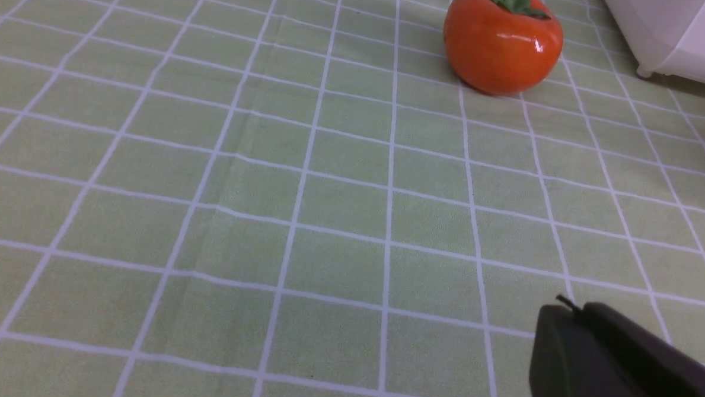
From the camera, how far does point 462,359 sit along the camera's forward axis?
0.748 feet

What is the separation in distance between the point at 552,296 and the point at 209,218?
0.172m

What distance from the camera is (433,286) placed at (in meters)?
0.253

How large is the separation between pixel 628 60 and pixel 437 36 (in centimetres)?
19.4

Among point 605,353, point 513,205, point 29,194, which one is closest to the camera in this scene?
point 605,353

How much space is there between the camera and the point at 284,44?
378 mm

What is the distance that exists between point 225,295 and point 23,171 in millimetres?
111

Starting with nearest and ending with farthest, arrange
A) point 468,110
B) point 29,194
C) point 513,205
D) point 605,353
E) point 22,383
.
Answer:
point 605,353
point 22,383
point 29,194
point 513,205
point 468,110

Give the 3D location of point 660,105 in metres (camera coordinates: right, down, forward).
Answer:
(0.259, -0.078, 0.446)

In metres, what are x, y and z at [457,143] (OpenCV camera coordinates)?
(0.067, -0.035, 0.343)

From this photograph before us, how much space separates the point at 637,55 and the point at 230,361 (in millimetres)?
424

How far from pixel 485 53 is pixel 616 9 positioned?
0.254 meters

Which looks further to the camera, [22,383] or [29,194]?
[29,194]

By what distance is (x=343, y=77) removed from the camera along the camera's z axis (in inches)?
14.39

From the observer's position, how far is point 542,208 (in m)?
0.316

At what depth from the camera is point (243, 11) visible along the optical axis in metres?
0.397

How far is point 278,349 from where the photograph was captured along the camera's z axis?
211 mm

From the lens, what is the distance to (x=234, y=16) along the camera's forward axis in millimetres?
390

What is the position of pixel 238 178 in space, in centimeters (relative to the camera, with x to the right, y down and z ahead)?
(-5.8, -1.0, 27.4)

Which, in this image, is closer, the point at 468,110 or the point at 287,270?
the point at 287,270

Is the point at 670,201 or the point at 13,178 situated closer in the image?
the point at 13,178

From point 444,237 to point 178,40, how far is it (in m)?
0.214

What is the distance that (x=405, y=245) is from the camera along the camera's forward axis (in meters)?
0.267
